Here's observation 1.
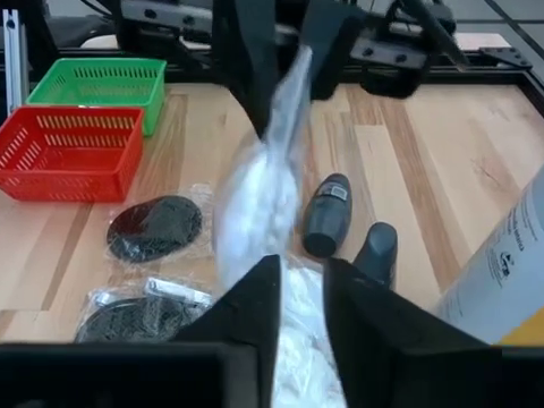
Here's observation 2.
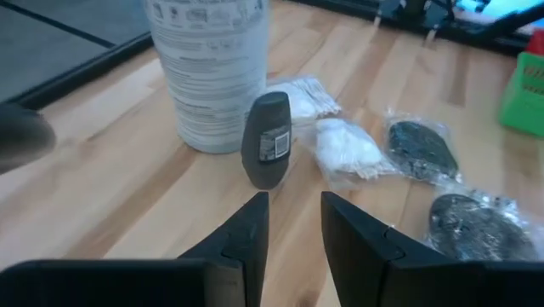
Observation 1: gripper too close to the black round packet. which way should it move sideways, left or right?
Right.
